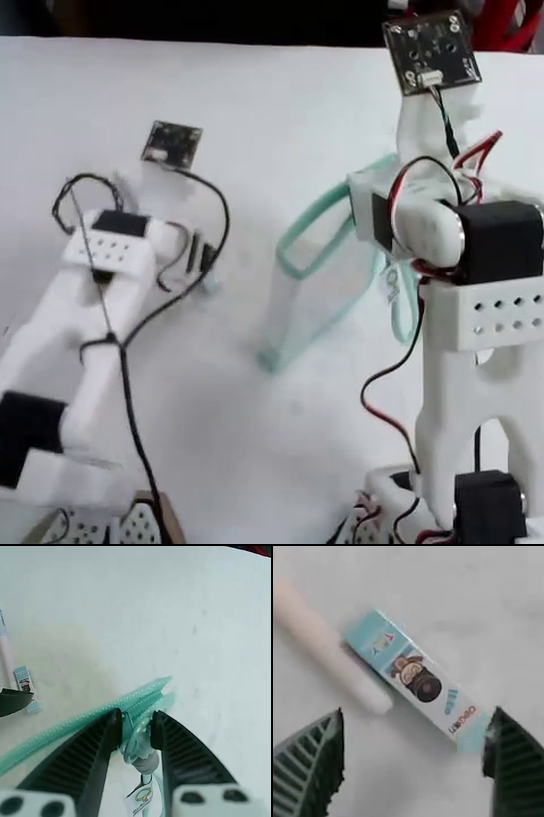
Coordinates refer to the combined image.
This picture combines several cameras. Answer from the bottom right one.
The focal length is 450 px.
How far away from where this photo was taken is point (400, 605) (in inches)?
6.54

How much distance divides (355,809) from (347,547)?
99mm

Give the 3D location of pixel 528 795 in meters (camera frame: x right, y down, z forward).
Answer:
(0.026, 0.025, 0.103)

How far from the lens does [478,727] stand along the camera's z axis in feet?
0.53

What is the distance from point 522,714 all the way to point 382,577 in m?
0.07

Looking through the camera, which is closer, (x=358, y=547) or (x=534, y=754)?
(x=534, y=754)

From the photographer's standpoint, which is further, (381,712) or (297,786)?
(381,712)

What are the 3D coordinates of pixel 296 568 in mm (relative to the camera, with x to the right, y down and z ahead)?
(-42, -42, 161)

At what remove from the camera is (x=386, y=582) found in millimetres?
165

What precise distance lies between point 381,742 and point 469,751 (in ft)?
0.11

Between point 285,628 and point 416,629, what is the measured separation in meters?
0.05

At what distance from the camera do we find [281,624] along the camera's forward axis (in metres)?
0.16

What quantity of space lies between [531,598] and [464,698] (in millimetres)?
47

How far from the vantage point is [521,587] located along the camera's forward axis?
0.557ft

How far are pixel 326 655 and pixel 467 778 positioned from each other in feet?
0.23

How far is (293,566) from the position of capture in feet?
0.53

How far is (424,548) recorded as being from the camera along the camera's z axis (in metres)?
0.17

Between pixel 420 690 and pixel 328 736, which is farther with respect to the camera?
pixel 420 690

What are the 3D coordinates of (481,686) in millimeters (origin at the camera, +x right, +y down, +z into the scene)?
(27, 2, 172)

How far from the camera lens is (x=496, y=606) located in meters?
0.17

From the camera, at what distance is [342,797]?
0.17 metres
